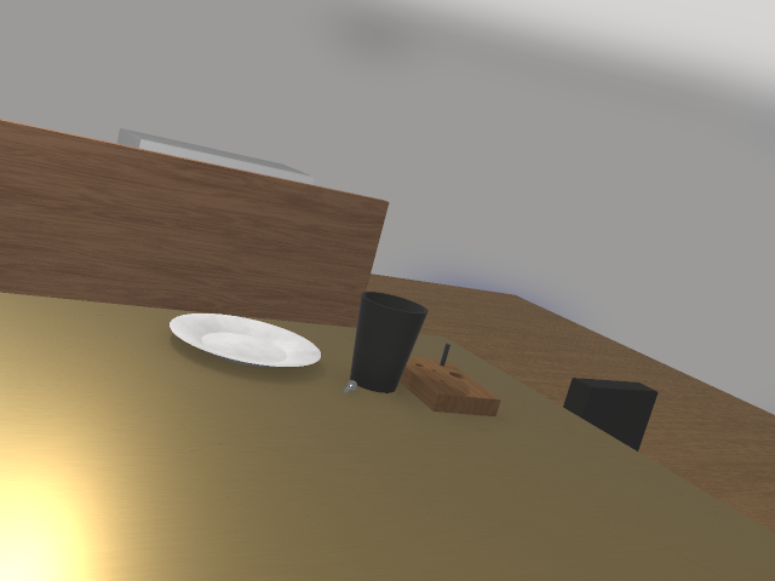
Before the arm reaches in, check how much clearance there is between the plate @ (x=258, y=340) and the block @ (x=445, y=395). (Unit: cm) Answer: 10 centimeters.
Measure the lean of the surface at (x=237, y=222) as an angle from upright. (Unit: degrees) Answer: 0 deg.
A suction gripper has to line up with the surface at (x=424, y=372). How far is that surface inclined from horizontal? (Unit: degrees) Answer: 2 deg.
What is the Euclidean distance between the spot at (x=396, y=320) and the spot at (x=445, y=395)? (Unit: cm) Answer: 10 centimeters.
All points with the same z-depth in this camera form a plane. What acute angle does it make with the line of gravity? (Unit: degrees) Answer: 11 deg.
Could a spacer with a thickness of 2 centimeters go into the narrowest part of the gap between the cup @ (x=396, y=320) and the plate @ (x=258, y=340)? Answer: Yes.
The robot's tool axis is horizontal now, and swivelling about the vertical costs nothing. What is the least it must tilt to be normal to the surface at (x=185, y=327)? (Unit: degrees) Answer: 76 deg.
